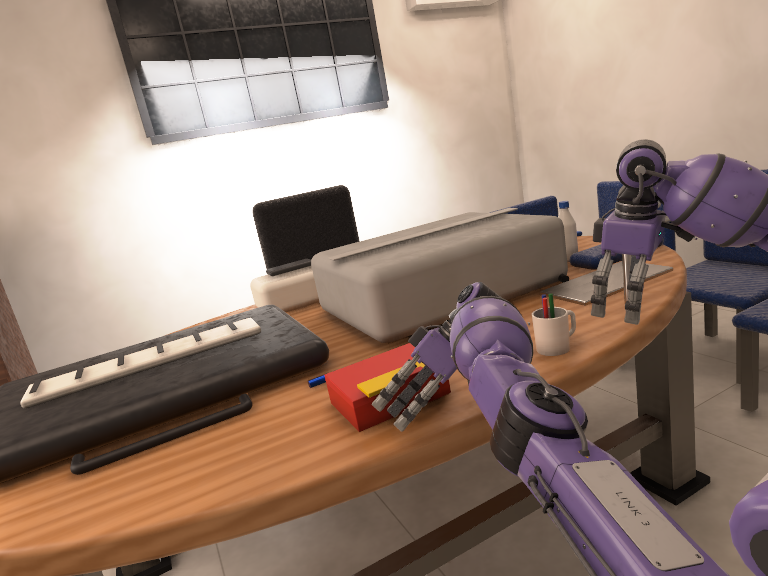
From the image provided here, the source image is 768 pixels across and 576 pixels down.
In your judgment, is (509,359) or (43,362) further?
(43,362)

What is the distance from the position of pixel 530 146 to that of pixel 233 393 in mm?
3912

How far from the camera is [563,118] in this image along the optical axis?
4.053 meters

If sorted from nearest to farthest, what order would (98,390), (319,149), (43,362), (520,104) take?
(98,390) < (43,362) < (319,149) < (520,104)

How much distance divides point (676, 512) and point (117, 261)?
10.771 feet

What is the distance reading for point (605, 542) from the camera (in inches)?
17.94

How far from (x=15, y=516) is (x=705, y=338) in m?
3.002

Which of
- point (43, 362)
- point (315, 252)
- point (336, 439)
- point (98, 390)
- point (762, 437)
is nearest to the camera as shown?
point (336, 439)

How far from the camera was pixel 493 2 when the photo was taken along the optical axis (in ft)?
13.712

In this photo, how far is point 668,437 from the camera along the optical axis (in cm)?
165.1

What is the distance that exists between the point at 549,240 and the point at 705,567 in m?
1.255

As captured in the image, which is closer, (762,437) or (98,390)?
(98,390)

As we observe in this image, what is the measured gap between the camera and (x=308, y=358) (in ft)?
4.301

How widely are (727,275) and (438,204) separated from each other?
2.353m

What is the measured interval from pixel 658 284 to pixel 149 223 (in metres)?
3.037

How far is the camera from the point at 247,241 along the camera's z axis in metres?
3.666

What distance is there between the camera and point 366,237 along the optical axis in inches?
160.48

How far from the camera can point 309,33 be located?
140.35 inches

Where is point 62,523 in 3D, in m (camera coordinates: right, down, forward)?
(-0.566, 0.415, 0.897)

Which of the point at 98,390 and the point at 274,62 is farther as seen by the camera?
the point at 274,62

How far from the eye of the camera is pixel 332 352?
1445 mm

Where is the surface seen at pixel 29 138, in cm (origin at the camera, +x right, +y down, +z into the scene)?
(-209.4, -88.3, 301.0)

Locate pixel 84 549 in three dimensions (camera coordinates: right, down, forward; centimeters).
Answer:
(-49.5, 43.2, 84.2)
